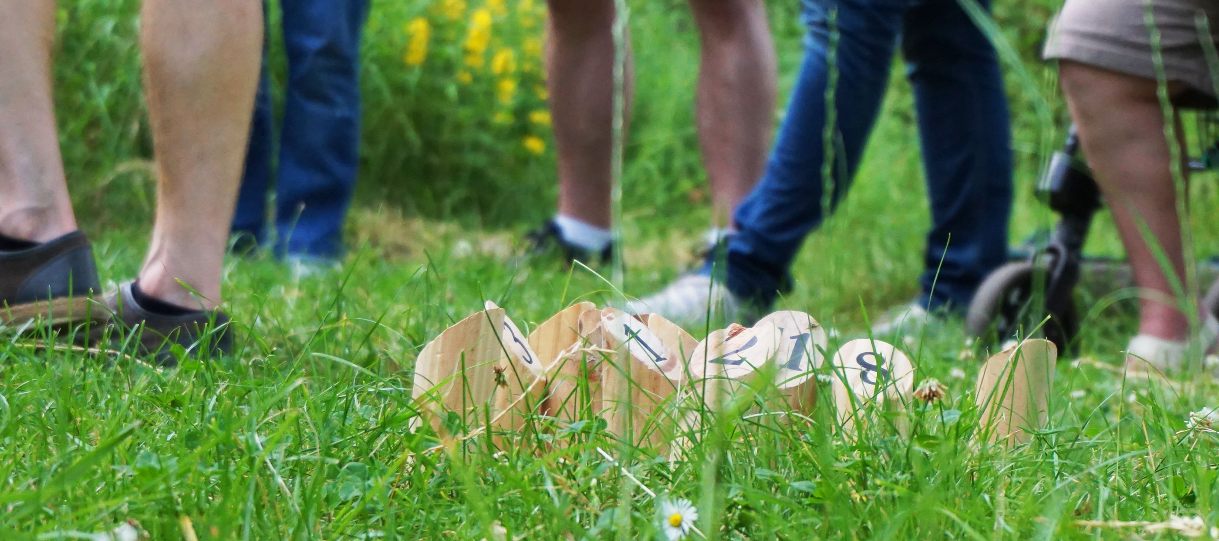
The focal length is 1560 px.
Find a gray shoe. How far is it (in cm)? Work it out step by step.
Position in the image: (167, 330)
Opposite edges: (111, 317), (232, 345)
Span in pixels = √((232 - 111)² + (345 - 317)²) = 124 px
True span ≈ 13.0 cm
Depth = focal length × true span / span in pixels = 1560 × 13.0 / 124 = 163.5 cm
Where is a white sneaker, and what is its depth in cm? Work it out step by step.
Position in the image: (690, 301)
Opposite edges: (627, 302), (740, 301)
Span in pixels = √((740 - 627)² + (302 - 301)²) = 113 px
True span ≈ 16.2 cm
Depth = focal length × true span / span in pixels = 1560 × 16.2 / 113 = 223.6 cm
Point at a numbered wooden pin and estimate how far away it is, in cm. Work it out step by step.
Position in the image: (638, 381)
Opposite edges: (624, 312), (650, 445)
Span in pixels = √((650 - 624)² + (445 - 312)²) = 136 px
True span ≈ 11.9 cm
Depth = focal length × true span / span in pixels = 1560 × 11.9 / 136 = 136.5 cm
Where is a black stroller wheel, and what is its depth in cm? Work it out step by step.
Position in the image: (1016, 308)
Opposite edges: (974, 297), (1078, 325)
Span in pixels = √((1078 - 974)² + (325 - 297)²) = 108 px
True span ≈ 15.0 cm
Depth = focal length × true span / span in pixels = 1560 × 15.0 / 108 = 216.7 cm
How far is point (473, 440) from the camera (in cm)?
133.4
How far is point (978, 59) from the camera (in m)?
2.431
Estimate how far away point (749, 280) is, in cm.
229.0
